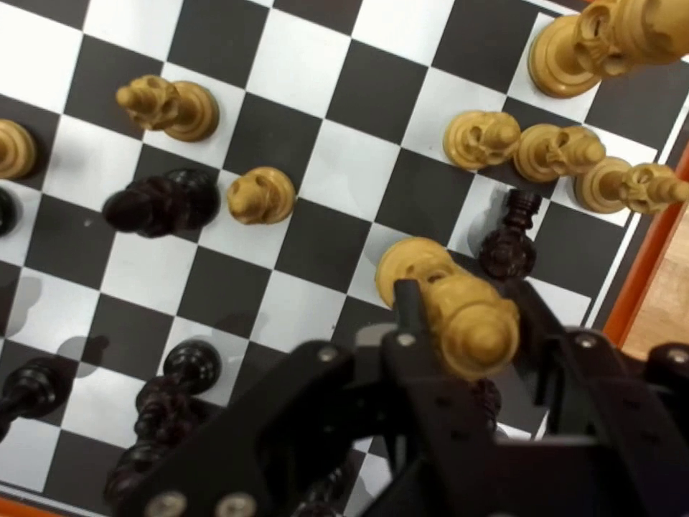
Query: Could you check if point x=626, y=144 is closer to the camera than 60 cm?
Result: yep
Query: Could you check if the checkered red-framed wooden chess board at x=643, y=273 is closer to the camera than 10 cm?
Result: nope
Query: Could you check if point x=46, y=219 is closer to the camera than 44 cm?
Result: yep
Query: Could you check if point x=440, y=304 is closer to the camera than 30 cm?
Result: yep
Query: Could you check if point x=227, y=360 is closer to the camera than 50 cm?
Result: yep
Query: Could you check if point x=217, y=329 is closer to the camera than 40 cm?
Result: yep
